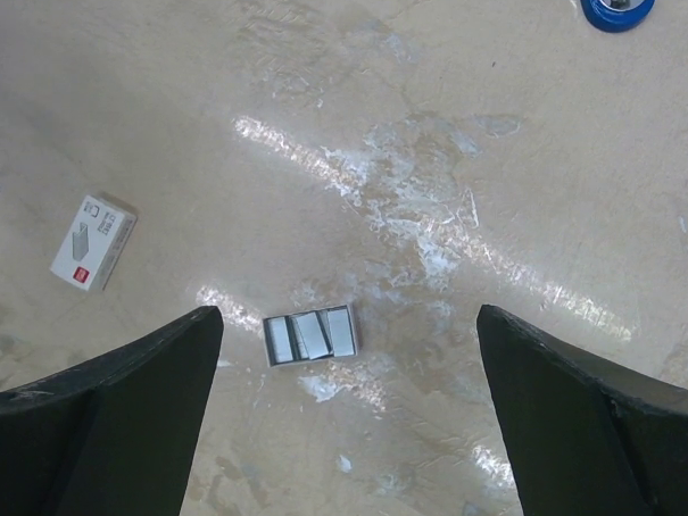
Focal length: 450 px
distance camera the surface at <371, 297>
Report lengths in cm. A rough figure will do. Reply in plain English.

Measured from the camera, the surface at <371, 297> is 27 cm away.

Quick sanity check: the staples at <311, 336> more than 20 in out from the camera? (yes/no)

no

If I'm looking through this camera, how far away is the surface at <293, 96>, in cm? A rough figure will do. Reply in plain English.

The z-distance from the camera to the surface at <293, 96> is 28 cm.

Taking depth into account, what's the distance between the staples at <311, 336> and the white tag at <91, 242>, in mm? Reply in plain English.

The distance separating the staples at <311, 336> and the white tag at <91, 242> is roughly 149 mm.

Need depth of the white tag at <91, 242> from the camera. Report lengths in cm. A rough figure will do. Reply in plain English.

Seen from the camera, the white tag at <91, 242> lies at a depth of 28 cm.

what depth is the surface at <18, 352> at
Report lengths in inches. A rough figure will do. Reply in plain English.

Measured from the camera, the surface at <18, 352> is 12 in away.

